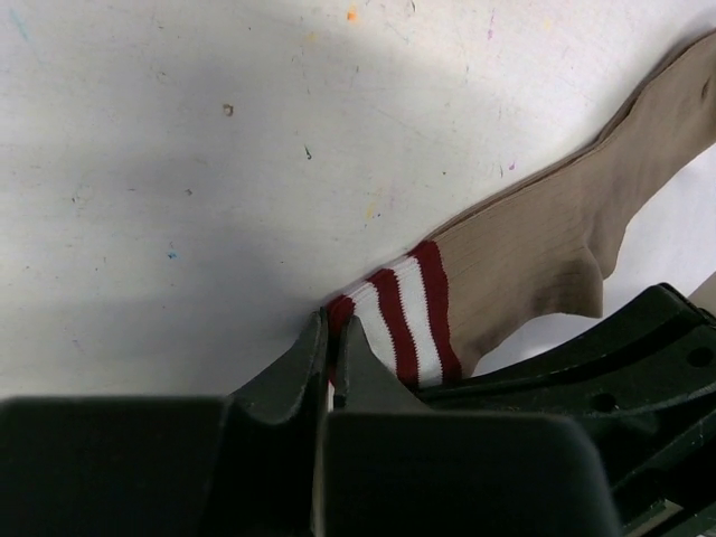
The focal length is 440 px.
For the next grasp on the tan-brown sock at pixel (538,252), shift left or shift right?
Right
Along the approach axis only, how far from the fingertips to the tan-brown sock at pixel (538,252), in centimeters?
6.5 centimeters
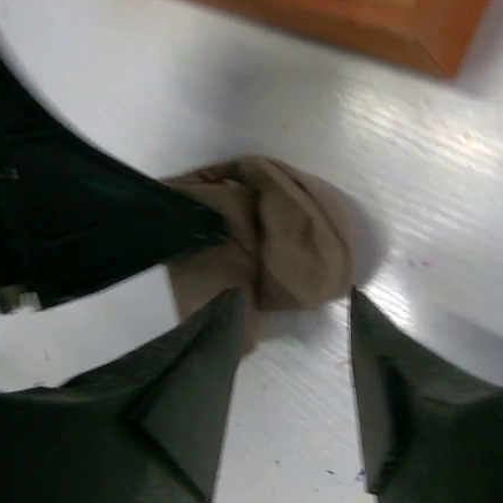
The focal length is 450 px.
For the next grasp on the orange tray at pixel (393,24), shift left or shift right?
Right
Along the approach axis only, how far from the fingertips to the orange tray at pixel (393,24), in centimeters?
6.3 centimeters
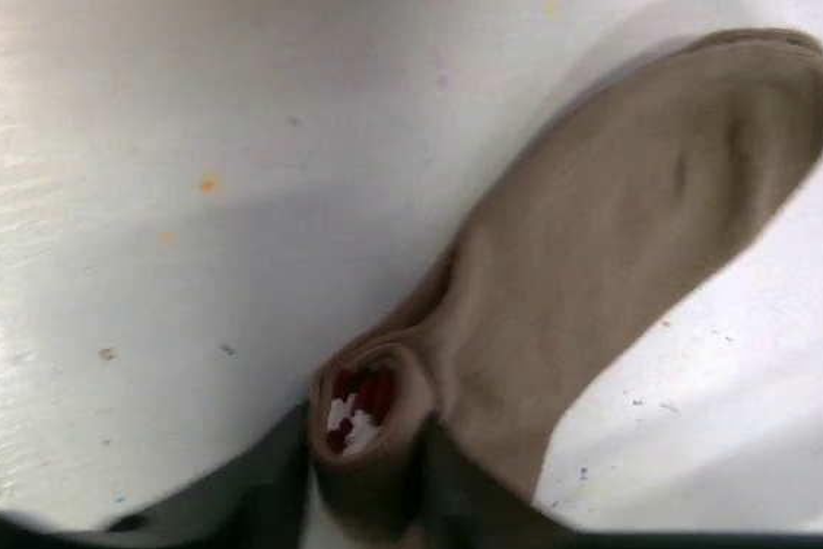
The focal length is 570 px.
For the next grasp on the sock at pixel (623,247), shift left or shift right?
Right
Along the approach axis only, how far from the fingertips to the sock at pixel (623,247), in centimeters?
5.1 centimeters
